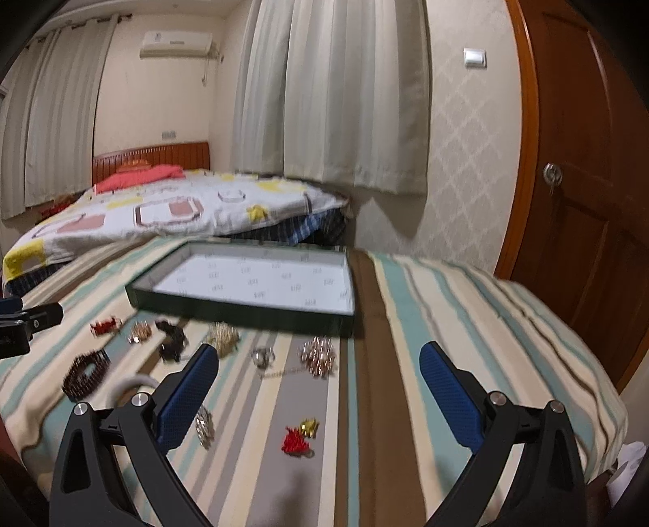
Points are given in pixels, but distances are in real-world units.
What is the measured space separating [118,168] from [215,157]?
109.3 centimetres

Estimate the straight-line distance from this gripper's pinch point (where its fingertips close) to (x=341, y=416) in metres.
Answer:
0.11

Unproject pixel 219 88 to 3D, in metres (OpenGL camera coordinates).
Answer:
(-1.056, 2.060, -1.973)

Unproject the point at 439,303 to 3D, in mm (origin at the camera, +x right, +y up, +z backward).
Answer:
(203, -42, -373)

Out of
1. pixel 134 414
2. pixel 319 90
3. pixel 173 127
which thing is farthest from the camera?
pixel 173 127

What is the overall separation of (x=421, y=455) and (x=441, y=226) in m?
0.85

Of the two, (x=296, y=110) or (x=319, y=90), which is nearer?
(x=319, y=90)

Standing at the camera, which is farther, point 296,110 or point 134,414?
point 296,110

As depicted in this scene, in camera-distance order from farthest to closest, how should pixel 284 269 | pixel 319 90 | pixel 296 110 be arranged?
pixel 296 110, pixel 319 90, pixel 284 269

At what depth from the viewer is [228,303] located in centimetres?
27.6

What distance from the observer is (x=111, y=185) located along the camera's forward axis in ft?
4.83

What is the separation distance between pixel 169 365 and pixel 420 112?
1.00 metres

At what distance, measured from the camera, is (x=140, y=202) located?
788 millimetres

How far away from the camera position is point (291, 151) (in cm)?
124.8

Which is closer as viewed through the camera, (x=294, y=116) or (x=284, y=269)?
(x=284, y=269)

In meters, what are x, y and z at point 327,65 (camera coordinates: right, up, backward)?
(0.051, 0.944, -0.802)

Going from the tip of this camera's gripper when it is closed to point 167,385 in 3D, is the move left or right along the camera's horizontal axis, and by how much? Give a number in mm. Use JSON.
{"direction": "left", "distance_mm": 56}

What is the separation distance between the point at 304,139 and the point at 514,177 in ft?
3.19

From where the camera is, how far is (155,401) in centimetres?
6.3

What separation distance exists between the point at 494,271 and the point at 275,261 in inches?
29.25

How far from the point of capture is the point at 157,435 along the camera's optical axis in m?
0.05

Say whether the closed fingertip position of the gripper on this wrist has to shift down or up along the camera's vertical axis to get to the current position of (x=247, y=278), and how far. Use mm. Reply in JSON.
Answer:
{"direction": "up", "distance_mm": 35}

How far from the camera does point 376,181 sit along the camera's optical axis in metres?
0.92

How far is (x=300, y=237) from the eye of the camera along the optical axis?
986 millimetres

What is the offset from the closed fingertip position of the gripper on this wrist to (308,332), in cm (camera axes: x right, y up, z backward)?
(-1.0, -2.9, -16.1)

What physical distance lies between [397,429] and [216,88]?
10.356 ft

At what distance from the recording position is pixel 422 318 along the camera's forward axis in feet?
1.09
